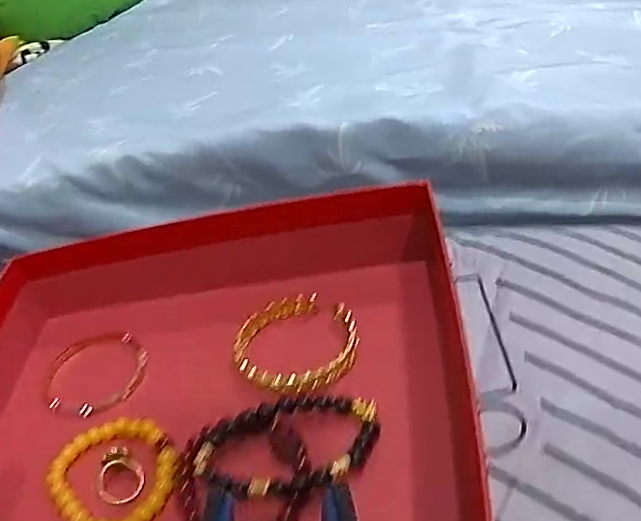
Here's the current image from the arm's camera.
Judging from the image, how far is point (285, 458) from point (559, 312), in mm? Tell me briefly.
Between point (285, 458) and point (559, 312), the distance is 143 millimeters.
Estimate how far from the lens point (559, 312) is. Answer in mm. Tell me briefly.
The camera depth at point (559, 312) is 264 millimeters.
Using depth, how far is point (59, 130) from point (222, 205), in mm? Use a full sentence.
The segment joining point (59, 130) and point (222, 205) has a length of 201 millimeters.
Point (564, 369) — depth, in mm? Tell me briefly.
Looking through the camera, point (564, 369) is about 237 millimeters away.
Nearer to camera: point (59, 130), or point (127, 50)? Use a full sentence.
Between point (127, 50) and point (59, 130), the nearer to the camera turns out to be point (59, 130).
Can you tell how far point (532, 188) is from the camera, in mm? Use a full sentence.
From where the picture was taken, point (532, 188) is about 381 millimeters away.
What's the camera's distance to point (285, 458), in mm? Tell me briefly.
Measured from the camera, point (285, 458) is 227 millimeters away.
What is the true 3D distance from point (532, 188) to point (127, 50), in mm? Use a full sentence.
Measured in 3D, the distance from point (532, 188) to point (127, 50) is 536 millimeters.
